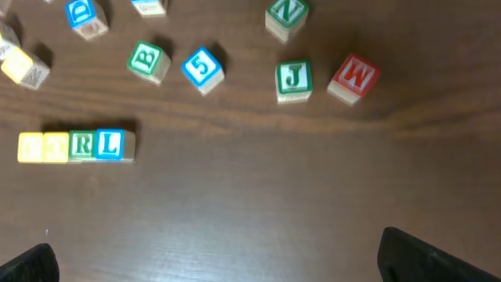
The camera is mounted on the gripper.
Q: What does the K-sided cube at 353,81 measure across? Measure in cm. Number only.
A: 3.1
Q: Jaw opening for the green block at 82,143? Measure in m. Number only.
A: 0.027
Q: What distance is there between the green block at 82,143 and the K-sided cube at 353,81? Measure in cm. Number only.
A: 26.6
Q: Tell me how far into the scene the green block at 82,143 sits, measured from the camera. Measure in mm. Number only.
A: 321
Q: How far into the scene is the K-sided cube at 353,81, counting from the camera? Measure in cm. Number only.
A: 28.0
